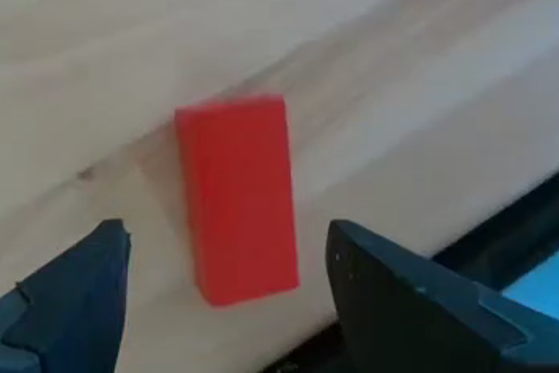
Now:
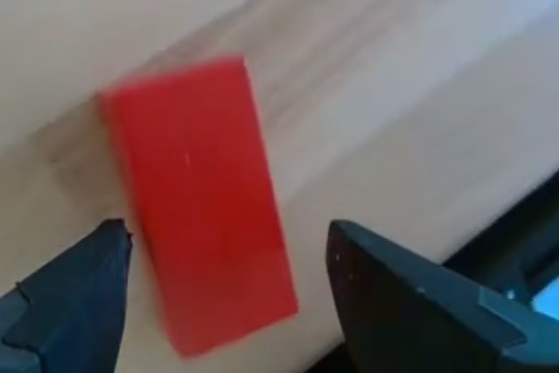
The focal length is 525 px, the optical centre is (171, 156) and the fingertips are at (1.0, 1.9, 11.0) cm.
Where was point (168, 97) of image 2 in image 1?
[229, 124]
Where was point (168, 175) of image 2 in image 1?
[223, 177]
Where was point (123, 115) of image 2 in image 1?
[192, 134]
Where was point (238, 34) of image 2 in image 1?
[282, 77]
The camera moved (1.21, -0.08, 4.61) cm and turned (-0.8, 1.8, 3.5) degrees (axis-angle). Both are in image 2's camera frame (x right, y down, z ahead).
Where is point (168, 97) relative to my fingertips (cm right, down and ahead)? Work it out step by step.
Same point in image 1: (229, 124)
Lens distortion: small
With the camera's turn undone = (229, 124) rotated by (0.8, -1.8, -3.5) degrees = (210, 114)
Shift in x = 210 - 168 = 42 px
Pixels from centre = 210 - 171 = 39 px
Depth = (focal length * move right - pixels from centre * move ahead) / shift = (525 * 1.21 - 39 * 4.61) / 42 = (635.25 - 179.79) / 42 = 455.46 / 42 = 10.8 cm
Right of the camera = (x - centre x) * depth / focal length = (168 - 171) * 10.8 / 525 = -0.1 cm
Down from the camera = (y - centre y) * depth / focal length = (97 - 156) * 10.8 / 525 = -1.2 cm
Offset = (right, down, depth) - fingertips = (-0.1, -1.2, 10.8) - (1.0, 1.9, 11.0) = (-1.1, -3.1, -0.2) cm
Between the fingers? no
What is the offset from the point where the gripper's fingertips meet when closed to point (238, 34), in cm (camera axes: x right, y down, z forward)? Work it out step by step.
Same point in image 1: (282, 77)
Lens distortion: small
With the camera's turn undone = (282, 77) rotated by (0.8, -1.8, -3.5) degrees = (260, 64)
Shift in y = 64 - 34 = 30 px
Pixels from centre = 64 - 156 = -92 px
Depth = (focal length * move down - pixels from centre * move ahead) / shift = (525 * (-0.08) - (-92) * 4.61) / 30 = (-42 - (-424.12)) / 30 = 382.12 / 30 = 12.7 cm
Right of the camera = (x - centre x) * depth / focal length = (238 - 171) * 12.7 / 525 = 1.6 cm
Down from the camera = (y - centre y) * depth / focal length = (34 - 156) * 12.7 / 525 = -3.0 cm
Offset = (right, down, depth) - fingertips = (1.6, -3.0, 12.7) - (1.0, 1.9, 11.0) = (0.6, -4.9, 1.7) cm
Between the fingers? no
